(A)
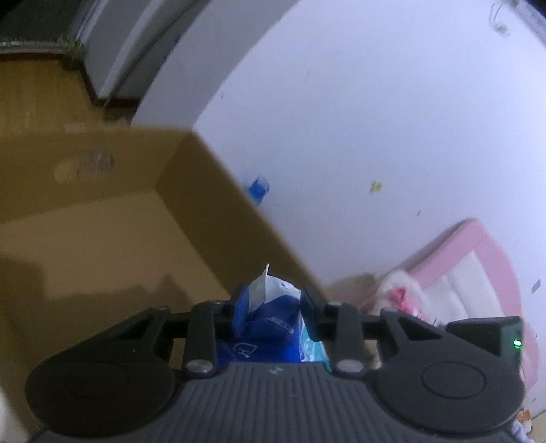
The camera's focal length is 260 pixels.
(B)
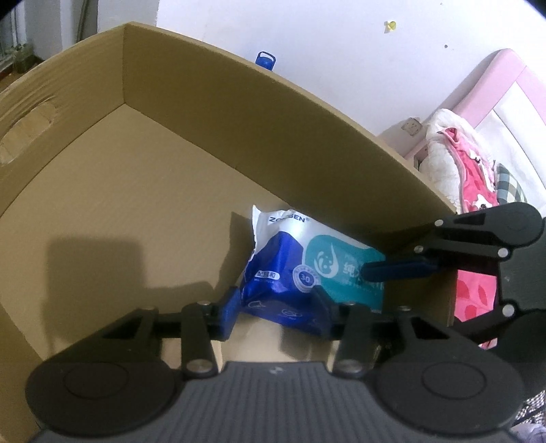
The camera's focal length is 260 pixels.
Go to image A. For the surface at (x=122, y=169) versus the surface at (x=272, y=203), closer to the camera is the surface at (x=122, y=169).
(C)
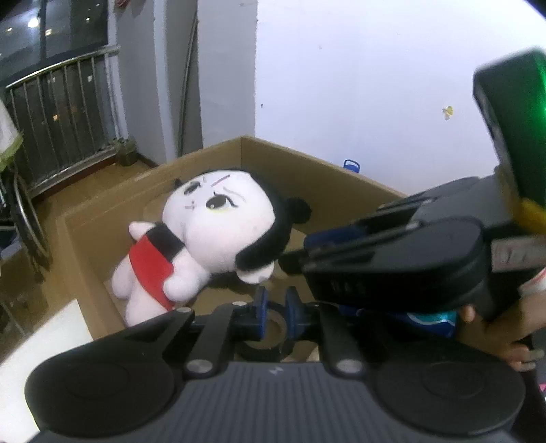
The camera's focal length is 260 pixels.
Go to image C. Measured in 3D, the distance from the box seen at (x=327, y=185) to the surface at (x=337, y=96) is 77.6 cm.
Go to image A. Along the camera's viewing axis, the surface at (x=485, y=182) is 82.0 cm out.
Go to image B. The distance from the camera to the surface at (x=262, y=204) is 24.1 cm.
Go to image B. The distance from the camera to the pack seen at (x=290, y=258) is 15.8 cm.
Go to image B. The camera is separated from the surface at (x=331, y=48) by 79.9 cm.
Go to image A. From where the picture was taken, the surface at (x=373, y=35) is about 62.4 cm away.
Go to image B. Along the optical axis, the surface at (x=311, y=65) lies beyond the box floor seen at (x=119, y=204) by 70.3 cm.
